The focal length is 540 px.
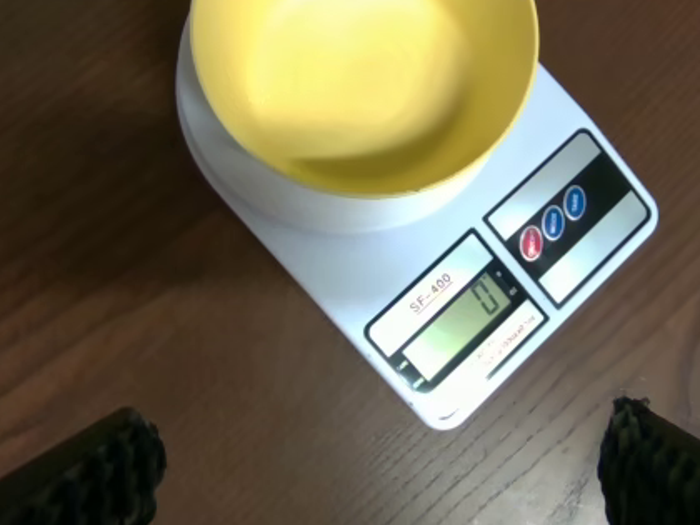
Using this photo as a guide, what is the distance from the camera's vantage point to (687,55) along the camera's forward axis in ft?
0.905

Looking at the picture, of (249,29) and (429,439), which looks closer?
(249,29)

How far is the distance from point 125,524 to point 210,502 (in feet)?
0.565

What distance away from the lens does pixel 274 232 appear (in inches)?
9.30

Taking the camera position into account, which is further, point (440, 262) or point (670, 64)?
point (670, 64)

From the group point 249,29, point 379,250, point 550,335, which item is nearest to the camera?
point 249,29

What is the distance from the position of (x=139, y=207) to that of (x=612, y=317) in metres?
0.234

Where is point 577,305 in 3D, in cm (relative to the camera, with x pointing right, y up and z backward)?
(10.6, -2.0, -24.6)

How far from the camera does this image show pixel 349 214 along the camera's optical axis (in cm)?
21.6

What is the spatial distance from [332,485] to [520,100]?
18.3cm

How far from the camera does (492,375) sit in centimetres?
24.0

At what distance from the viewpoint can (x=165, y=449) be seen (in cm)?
24.8

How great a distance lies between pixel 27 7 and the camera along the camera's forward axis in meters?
0.266

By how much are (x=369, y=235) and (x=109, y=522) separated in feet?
0.546

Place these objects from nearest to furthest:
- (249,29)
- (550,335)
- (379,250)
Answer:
(249,29) → (379,250) → (550,335)

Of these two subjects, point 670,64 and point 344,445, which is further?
point 670,64

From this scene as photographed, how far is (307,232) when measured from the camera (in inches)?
9.29

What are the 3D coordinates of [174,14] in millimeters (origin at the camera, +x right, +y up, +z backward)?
(-86, 122, -268)

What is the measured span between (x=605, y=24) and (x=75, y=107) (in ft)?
0.891

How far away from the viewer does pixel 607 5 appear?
0.277 metres

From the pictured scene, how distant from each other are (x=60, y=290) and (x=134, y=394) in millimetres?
58

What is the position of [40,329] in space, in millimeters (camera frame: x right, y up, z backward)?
(-138, -30, -251)

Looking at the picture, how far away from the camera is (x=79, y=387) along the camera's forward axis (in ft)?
0.818
